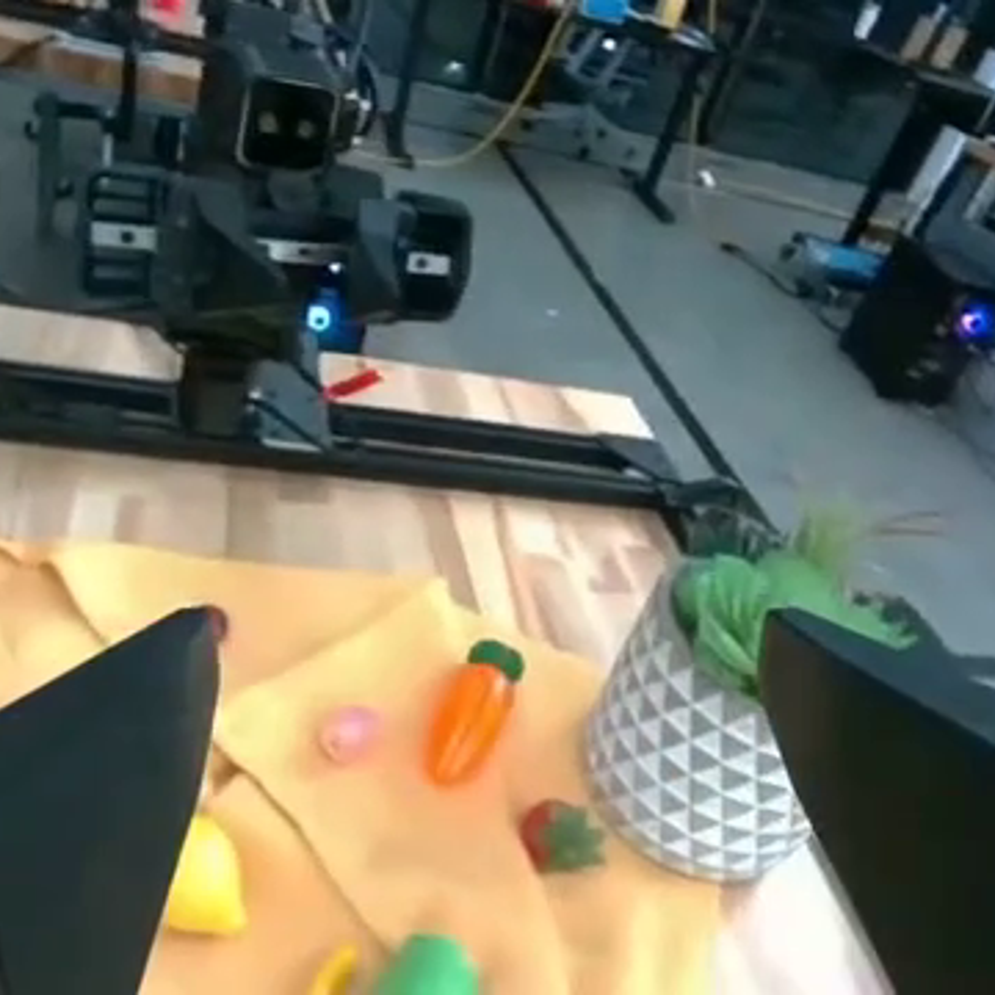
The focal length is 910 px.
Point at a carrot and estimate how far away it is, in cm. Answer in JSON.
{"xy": [474, 708], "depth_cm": 47.8}
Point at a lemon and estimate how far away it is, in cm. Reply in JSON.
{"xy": [203, 910], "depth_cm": 36.8}
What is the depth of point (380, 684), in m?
0.51
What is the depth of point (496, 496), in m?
0.72
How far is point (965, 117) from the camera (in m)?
3.62
